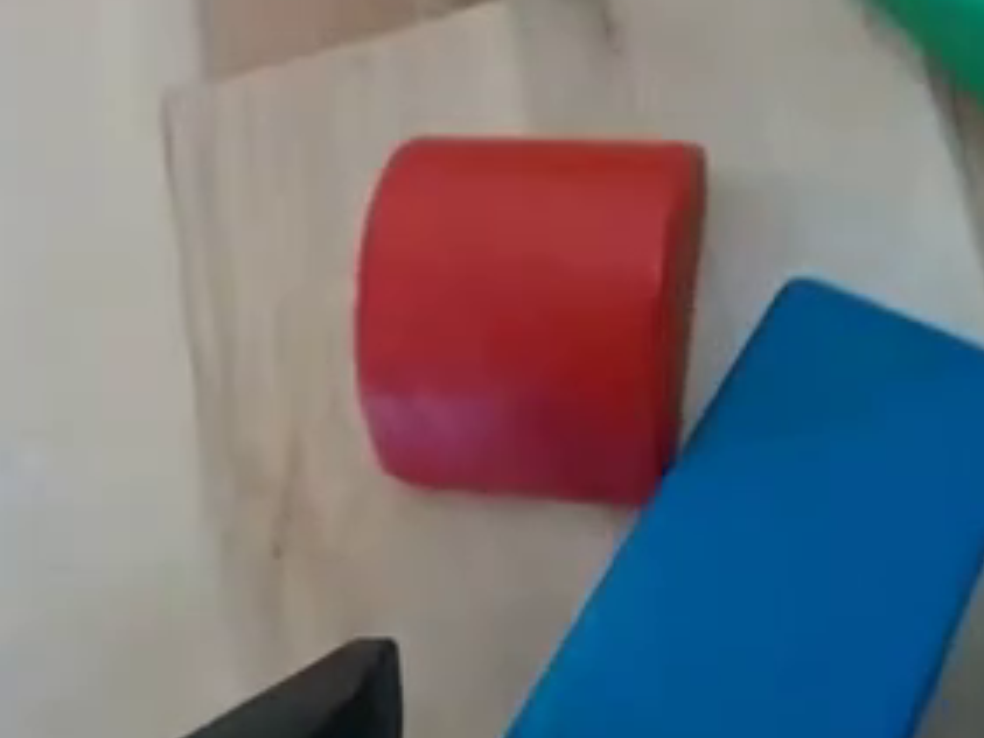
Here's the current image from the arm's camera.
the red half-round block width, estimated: 0.03m
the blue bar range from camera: 0.10m
